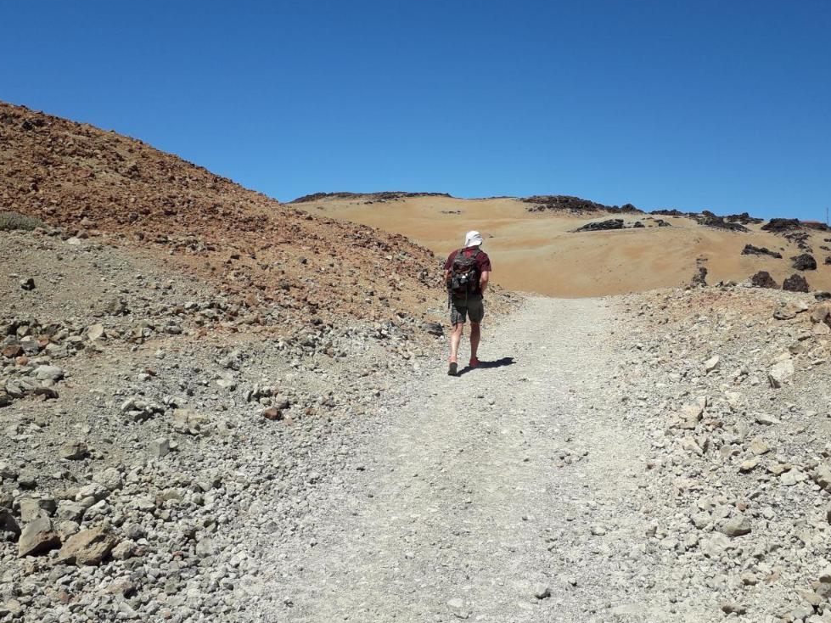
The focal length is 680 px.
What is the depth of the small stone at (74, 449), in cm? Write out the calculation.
Edges: (59, 453), (88, 450)
Real span ≈ 26.8 cm
Apparent span = √((88 - 59)² + (453 - 450)²) = 29 px
Distance from the camera = focal length · real span / apparent span = 680 · 26.8 / 29 = 628.4 cm
